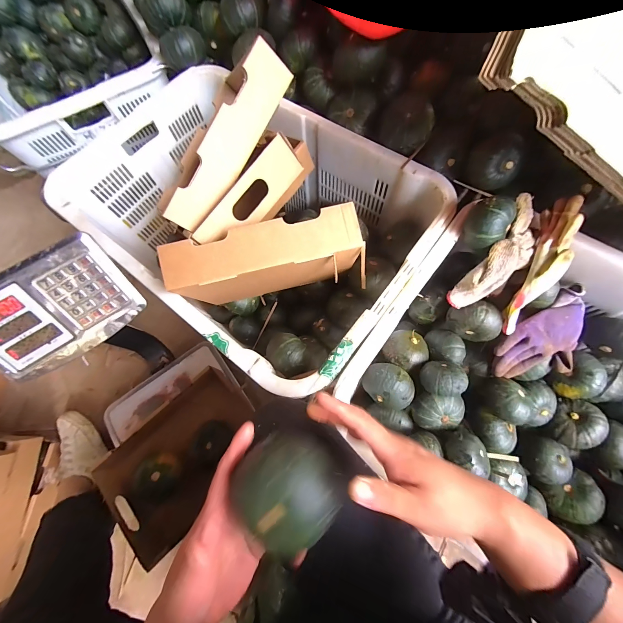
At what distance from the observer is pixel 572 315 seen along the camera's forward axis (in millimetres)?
462

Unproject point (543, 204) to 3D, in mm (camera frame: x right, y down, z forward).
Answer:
(393, -181, 474)

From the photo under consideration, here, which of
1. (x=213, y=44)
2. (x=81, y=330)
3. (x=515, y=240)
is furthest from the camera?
(x=213, y=44)

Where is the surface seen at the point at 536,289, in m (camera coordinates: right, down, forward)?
(0.328, -0.032, 0.408)

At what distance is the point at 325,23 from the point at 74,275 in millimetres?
667

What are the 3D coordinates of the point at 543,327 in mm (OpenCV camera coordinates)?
(386, 26, 464)

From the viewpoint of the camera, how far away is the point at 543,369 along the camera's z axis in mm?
489

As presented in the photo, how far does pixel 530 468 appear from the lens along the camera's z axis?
1.655 feet

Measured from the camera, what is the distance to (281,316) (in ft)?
2.220

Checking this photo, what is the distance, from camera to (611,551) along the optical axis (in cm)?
47.1

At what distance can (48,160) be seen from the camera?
70.2 cm

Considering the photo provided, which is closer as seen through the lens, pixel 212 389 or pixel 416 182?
pixel 416 182

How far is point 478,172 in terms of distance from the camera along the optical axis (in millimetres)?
473

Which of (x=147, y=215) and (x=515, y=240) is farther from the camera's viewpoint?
(x=147, y=215)

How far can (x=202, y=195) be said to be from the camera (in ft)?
1.472

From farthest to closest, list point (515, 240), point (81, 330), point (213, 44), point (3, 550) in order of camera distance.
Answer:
1. point (213, 44)
2. point (3, 550)
3. point (81, 330)
4. point (515, 240)

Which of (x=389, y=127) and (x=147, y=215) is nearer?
(x=389, y=127)

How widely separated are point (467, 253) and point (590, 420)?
0.364m

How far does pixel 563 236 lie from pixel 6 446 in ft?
3.387

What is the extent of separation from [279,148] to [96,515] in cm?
72.9

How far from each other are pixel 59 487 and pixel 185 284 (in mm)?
552

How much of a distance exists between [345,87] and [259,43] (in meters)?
0.198

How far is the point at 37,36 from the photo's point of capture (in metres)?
0.873
